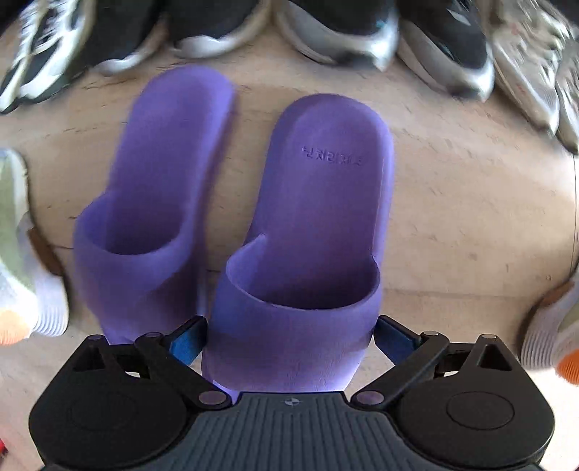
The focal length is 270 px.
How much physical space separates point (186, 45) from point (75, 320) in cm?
28.1

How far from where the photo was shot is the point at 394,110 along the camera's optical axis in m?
0.178

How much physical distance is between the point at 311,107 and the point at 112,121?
0.186 meters

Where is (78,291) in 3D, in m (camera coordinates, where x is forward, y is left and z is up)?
(0.199, 0.219, -0.043)

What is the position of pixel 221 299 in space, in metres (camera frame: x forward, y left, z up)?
(0.113, 0.033, -0.022)

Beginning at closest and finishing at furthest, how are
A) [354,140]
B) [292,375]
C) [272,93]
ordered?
[292,375] < [354,140] < [272,93]

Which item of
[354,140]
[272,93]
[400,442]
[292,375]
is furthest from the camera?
[272,93]

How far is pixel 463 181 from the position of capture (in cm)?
18.4

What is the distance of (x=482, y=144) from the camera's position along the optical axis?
18.0 centimetres

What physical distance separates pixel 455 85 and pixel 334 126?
11.5cm

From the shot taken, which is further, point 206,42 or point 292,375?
point 206,42

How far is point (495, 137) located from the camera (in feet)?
0.587

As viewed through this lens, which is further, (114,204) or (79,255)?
(114,204)

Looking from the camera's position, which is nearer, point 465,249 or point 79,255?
point 79,255

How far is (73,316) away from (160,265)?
186 mm

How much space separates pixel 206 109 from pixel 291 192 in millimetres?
91

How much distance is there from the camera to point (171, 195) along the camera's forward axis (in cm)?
16.5

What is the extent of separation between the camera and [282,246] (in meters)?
0.143

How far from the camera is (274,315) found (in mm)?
102

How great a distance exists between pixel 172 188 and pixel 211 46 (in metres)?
0.117

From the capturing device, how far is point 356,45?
13.4cm

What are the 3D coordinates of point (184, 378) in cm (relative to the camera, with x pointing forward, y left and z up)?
(6.1, 3.0, -3.5)

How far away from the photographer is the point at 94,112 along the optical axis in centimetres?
17.9
